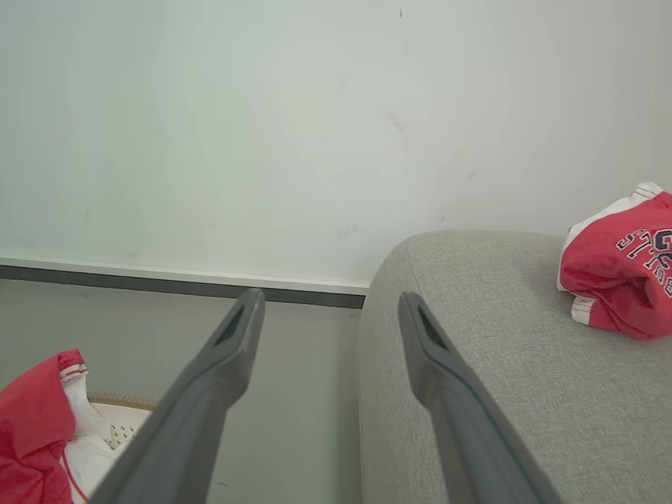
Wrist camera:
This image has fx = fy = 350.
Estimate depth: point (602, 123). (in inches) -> 24.0 inches.
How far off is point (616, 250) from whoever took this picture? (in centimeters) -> 25.0 centimeters.
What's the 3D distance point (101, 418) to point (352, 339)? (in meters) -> 0.470 meters.
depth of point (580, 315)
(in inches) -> 11.1 inches.
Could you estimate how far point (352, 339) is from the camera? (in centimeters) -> 74.0 centimeters.
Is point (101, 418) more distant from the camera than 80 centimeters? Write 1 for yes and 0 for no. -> 0
